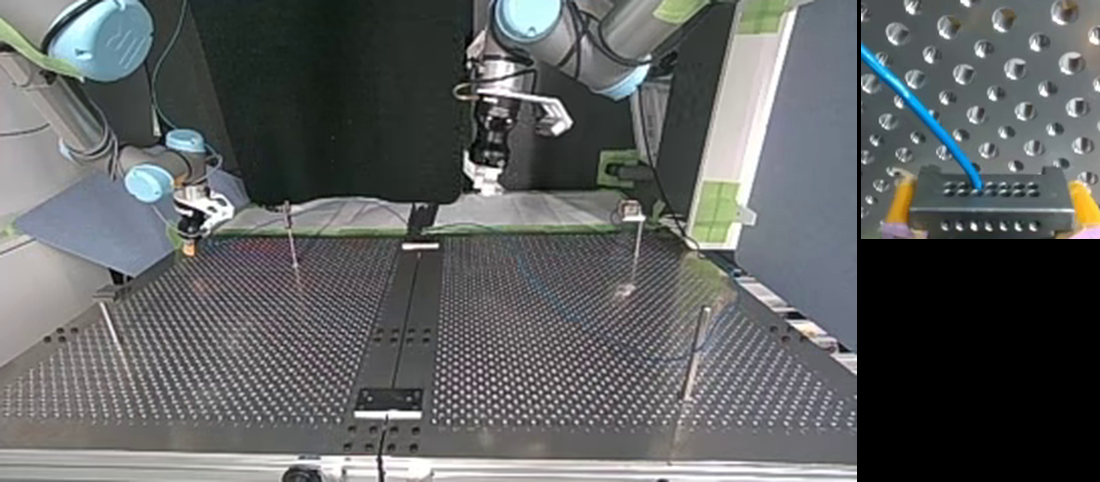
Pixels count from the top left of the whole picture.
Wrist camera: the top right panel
> The grey connector @ <993, 214> or the spot at <876, 36>, farther from camera? Reply in plain English.
For the grey connector @ <993, 214> versus the spot at <876, 36>, the deeper object is the spot at <876, 36>.
> What distance is the spot at <861, 103> from the camera at? Reply in plain English.
As far as I can tell, the spot at <861, 103> is 193mm from the camera.
> Please estimate how far the grey connector @ <993, 214> lies from the spot at <1046, 38>. Reply in plain English.
Between the grey connector @ <993, 214> and the spot at <1046, 38>, the distance is 68mm.
> Tell me the distance from the viewpoint to the spot at <1046, 38>. Reply in plain English.
Relative to the camera, the spot at <1046, 38> sits at a depth of 157mm.
